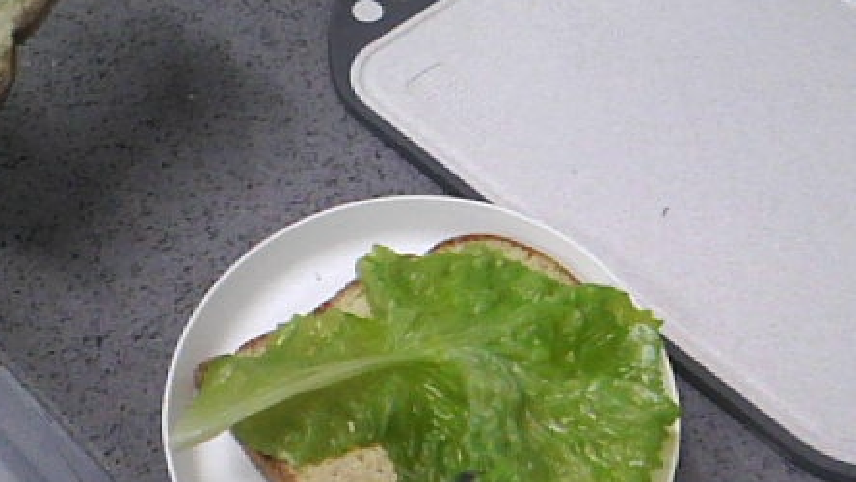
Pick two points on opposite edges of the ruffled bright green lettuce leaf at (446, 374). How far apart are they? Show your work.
Physical span ≈ 13.7 cm
Endpoints: (276, 332), (667, 429)
Span in pixels = √((667 − 276)² + (429 − 332)²) = 403 px
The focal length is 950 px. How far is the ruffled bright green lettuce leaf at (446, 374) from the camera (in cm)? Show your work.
Depth = focal length × physical span / span in pixels = 950 × 13.7 / 403 = 32.3 cm
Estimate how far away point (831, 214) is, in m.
0.42
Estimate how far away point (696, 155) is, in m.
0.43
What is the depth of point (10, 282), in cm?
38.3
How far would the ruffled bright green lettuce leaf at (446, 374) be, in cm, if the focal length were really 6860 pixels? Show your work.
Depth = focal length × physical span / span in pixels = 6860 × 13.7 / 403 = 233.2 cm
